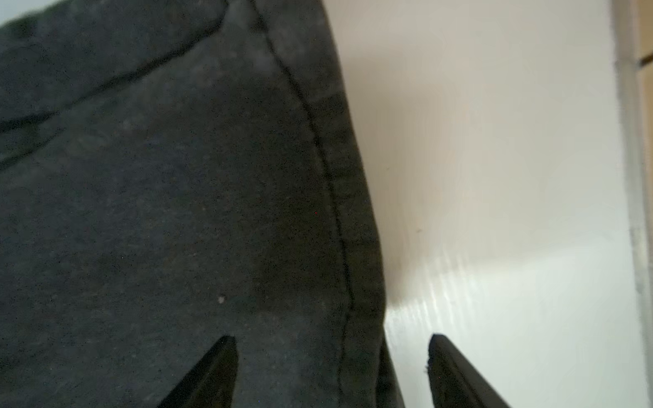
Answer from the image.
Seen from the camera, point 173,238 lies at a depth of 0.11 m.
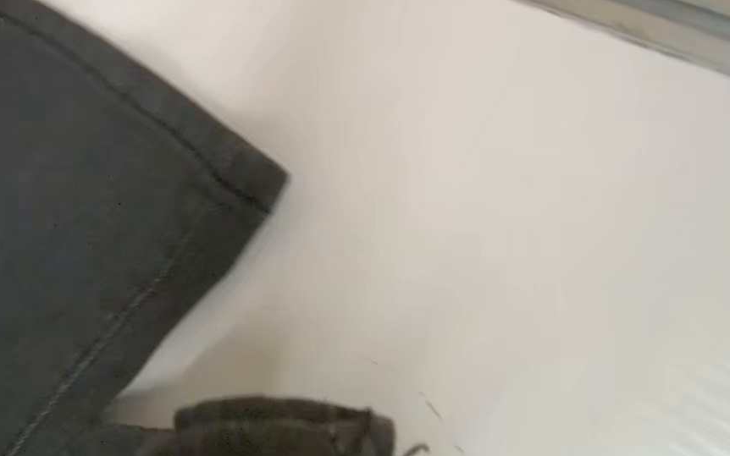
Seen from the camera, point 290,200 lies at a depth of 0.20 m.
